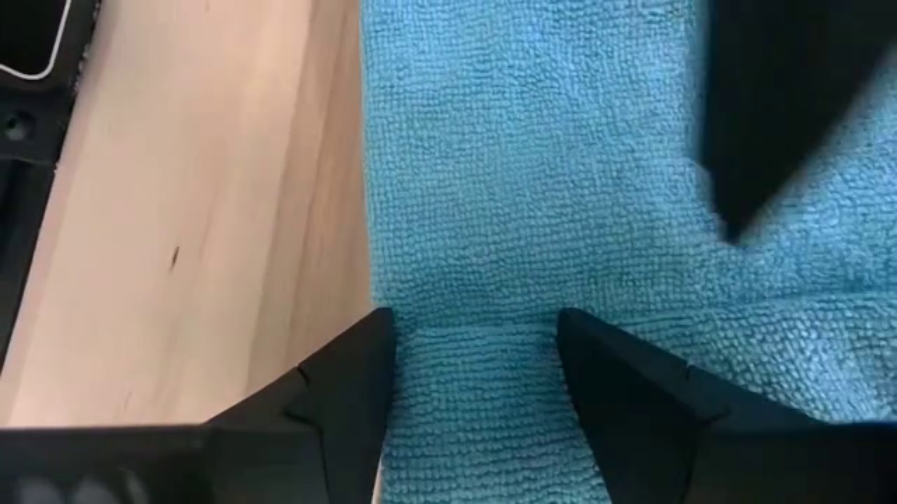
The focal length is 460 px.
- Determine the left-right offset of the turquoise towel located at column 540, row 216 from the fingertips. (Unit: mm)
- right: 12 millimetres
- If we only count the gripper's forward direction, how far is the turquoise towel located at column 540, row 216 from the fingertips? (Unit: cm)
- 1.4 centimetres
